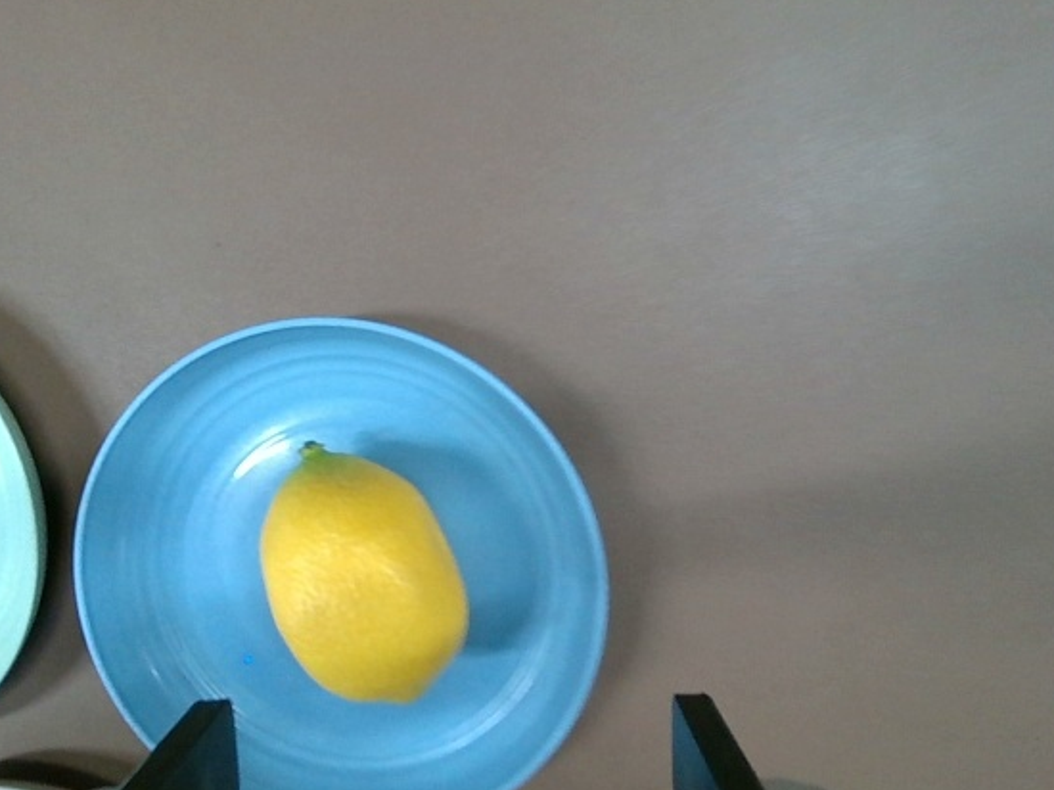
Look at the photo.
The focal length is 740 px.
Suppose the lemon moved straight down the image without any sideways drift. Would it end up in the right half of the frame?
no

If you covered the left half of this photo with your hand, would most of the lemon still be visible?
no

